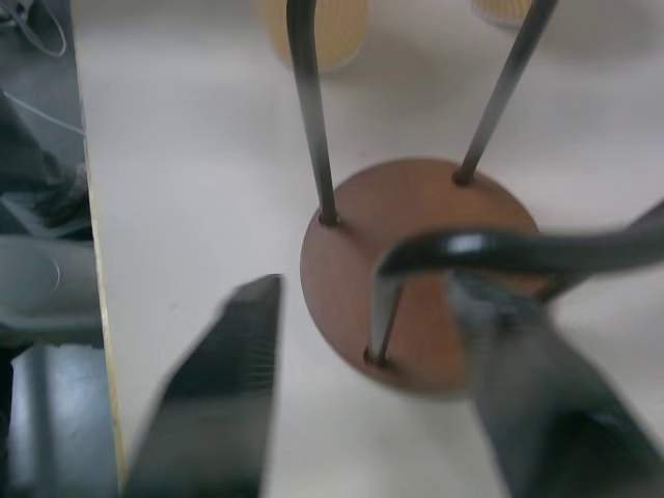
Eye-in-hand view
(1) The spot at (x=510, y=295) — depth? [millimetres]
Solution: 79 mm.
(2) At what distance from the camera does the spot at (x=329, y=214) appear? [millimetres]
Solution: Somewhere near 183 mm.
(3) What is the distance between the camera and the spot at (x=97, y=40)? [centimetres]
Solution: Estimated at 26.1 cm.
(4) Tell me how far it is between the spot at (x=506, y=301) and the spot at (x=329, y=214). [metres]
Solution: Estimated: 0.114 m.
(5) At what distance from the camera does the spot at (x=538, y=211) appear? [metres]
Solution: 0.189 m or so.
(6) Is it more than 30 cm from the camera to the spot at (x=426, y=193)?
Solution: No
